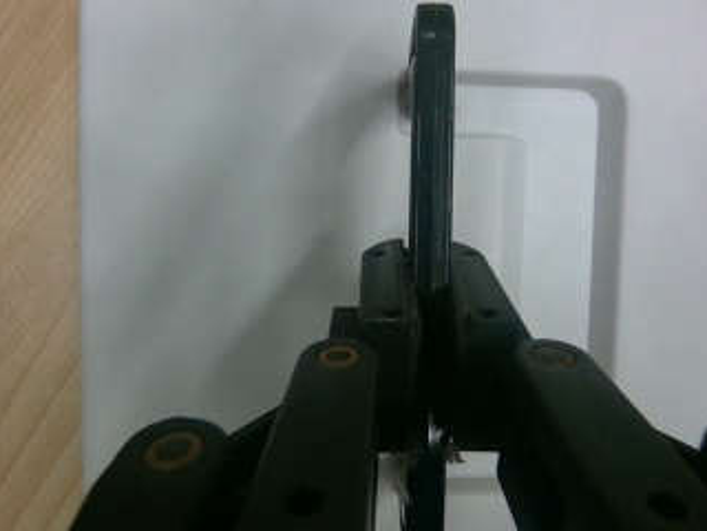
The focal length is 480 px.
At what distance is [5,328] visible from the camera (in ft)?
0.512

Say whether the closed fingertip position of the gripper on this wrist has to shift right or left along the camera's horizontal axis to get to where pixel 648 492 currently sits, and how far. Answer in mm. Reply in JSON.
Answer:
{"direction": "right", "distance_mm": 16}

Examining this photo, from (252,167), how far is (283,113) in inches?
0.76

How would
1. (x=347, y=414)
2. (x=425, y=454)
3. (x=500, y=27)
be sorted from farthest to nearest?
(x=500, y=27) > (x=425, y=454) > (x=347, y=414)

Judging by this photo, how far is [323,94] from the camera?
150 millimetres

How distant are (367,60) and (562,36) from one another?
62 mm

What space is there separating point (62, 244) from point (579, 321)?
0.167 metres

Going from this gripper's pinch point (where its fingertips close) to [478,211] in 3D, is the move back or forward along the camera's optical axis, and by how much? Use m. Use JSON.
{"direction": "forward", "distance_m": 0.038}

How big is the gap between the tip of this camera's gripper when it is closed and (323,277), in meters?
0.047

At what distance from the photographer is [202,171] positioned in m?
0.152

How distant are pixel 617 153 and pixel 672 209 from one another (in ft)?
0.084

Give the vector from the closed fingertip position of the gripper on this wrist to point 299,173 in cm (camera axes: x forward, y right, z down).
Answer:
(3.9, -3.1, -3.6)

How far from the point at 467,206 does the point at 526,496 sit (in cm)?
9.9

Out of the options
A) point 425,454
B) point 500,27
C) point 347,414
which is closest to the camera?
point 347,414

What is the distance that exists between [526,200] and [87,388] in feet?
0.502

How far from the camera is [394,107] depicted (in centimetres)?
15.0

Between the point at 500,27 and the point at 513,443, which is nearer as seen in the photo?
the point at 513,443

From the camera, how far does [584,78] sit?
14.9 centimetres

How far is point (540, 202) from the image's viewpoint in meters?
0.151

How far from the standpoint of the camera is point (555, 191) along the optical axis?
0.150 metres

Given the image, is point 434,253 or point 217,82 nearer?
point 434,253

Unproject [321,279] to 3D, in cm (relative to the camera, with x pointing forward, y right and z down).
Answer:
(15.3, -1.0, 0.5)

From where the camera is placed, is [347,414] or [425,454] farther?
[425,454]

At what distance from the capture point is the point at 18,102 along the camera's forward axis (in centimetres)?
15.2

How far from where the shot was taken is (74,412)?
0.516ft

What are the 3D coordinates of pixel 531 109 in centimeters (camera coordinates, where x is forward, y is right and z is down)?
(14.9, 5.6, -4.9)

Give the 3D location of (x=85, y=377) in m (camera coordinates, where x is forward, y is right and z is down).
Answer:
(0.156, -0.086, 0.036)
